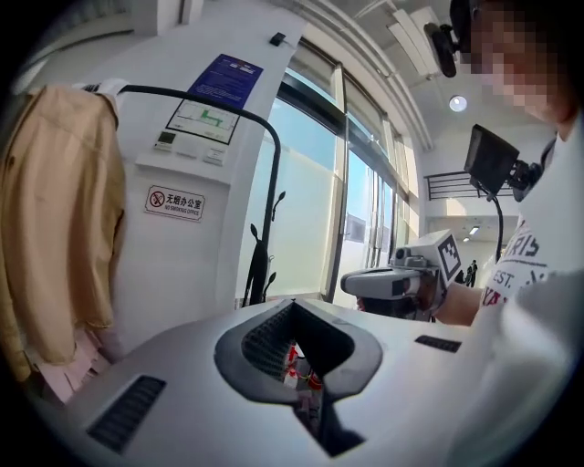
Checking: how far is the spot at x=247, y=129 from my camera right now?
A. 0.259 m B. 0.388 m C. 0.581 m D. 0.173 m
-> C
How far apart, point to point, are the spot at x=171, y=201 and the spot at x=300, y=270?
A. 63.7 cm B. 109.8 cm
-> B
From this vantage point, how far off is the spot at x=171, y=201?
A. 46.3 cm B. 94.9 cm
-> A
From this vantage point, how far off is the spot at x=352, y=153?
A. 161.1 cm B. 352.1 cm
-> A
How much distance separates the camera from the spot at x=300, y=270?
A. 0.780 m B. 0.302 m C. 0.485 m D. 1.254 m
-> D
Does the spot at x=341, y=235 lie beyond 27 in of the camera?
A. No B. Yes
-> B
